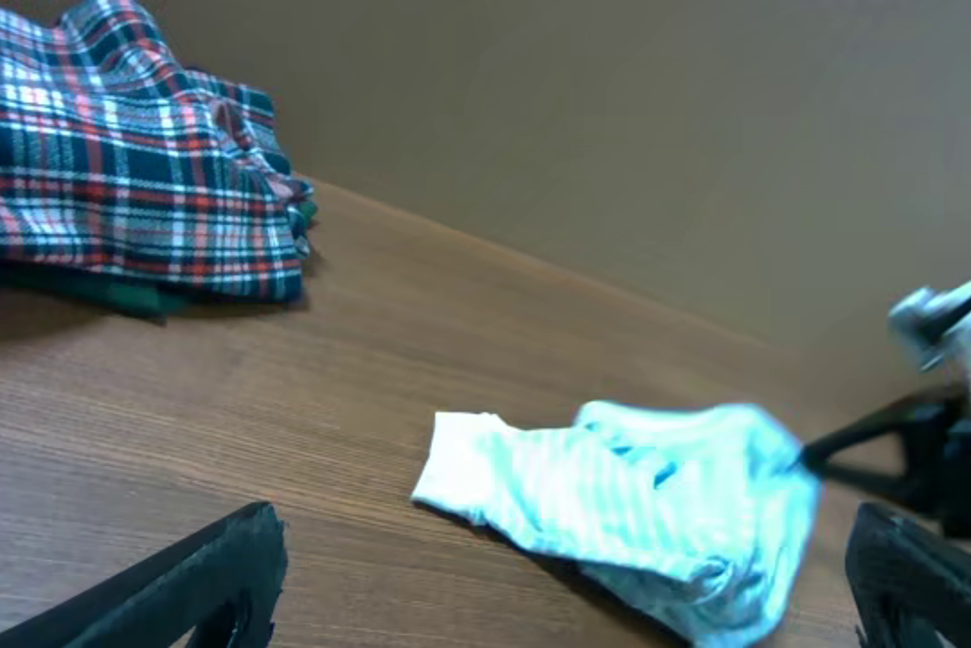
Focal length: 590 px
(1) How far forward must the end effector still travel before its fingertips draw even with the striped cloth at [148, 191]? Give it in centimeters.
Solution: Something like 24.0 cm.
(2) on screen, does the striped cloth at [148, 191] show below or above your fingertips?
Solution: The striped cloth at [148, 191] appears above the fingertips in the camera image.
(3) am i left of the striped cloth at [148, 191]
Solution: no
